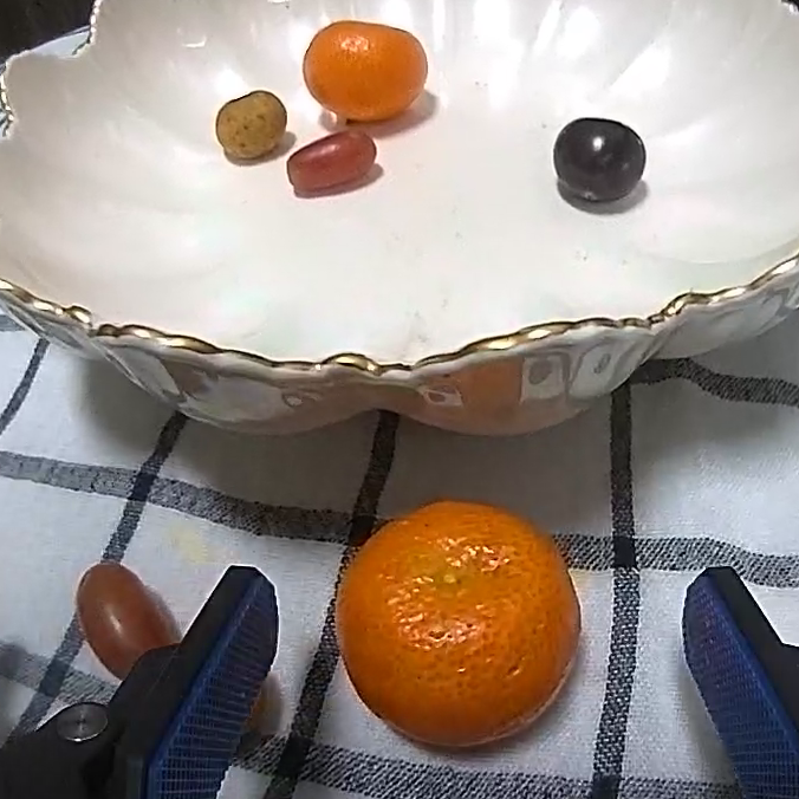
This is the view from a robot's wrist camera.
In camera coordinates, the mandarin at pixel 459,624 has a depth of 0.11 metres.
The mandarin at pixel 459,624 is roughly 0.04 metres across.
